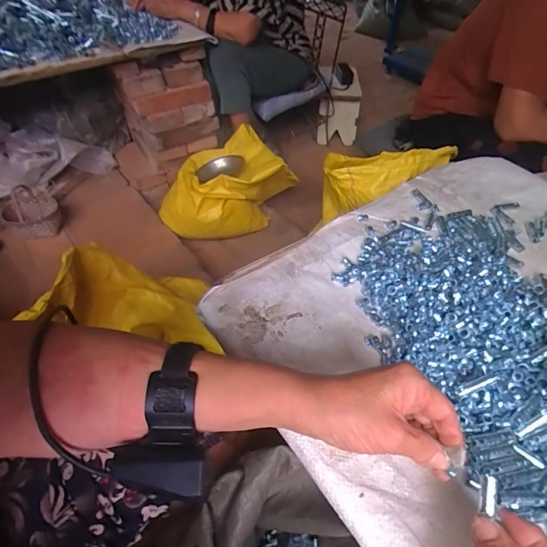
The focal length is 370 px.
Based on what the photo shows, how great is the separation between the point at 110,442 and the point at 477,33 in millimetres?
1173

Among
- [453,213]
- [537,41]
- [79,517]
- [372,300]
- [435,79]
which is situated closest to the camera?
[79,517]

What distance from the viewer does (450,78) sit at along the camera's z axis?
1.023m

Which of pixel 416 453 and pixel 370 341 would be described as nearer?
pixel 416 453

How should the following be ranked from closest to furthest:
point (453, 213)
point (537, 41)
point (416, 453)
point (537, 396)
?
point (416, 453)
point (537, 396)
point (453, 213)
point (537, 41)

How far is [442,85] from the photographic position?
104.6 cm

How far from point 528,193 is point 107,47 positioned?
1.134 meters

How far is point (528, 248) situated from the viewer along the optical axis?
0.549 metres

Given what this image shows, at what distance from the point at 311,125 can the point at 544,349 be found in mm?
1520

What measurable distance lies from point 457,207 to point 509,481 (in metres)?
0.425

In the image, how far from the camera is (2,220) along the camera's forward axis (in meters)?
1.213

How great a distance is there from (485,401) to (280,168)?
0.909 m

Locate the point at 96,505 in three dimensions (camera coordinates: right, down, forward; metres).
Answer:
(-0.150, 0.197, 0.313)

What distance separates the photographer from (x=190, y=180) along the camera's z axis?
1.206 m

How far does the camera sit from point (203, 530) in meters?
0.506

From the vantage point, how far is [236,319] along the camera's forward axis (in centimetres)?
43.6

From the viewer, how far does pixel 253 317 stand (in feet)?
1.443

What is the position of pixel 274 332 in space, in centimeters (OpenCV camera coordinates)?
(0.1, 6.8, 42.5)

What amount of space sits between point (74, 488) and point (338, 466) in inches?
8.83

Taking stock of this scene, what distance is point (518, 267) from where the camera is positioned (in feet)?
1.676

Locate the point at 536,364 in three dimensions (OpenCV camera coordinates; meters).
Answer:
(0.274, 0.095, 0.385)

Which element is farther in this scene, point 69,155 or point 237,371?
point 69,155

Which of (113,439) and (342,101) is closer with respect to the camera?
(113,439)
